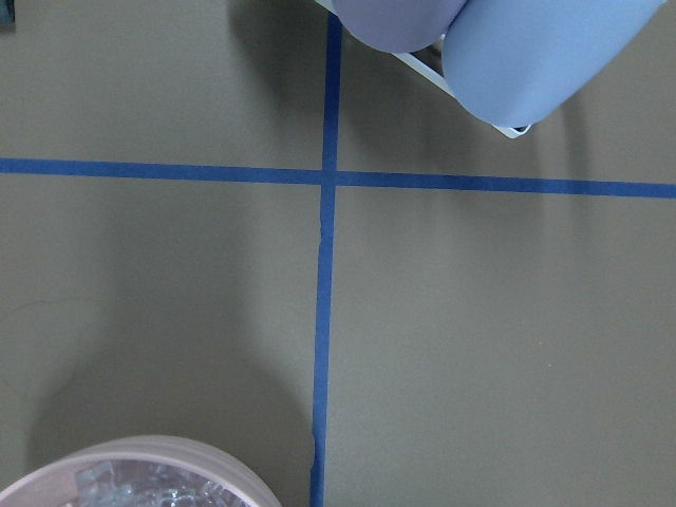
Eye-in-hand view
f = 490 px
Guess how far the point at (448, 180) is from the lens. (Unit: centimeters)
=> The depth is 34.3cm.
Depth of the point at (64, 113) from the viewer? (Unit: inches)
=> Depth: 13.1in.
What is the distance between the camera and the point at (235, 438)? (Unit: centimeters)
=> Roughly 34.5cm.
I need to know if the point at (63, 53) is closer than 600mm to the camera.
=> yep
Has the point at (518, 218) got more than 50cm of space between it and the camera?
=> nope
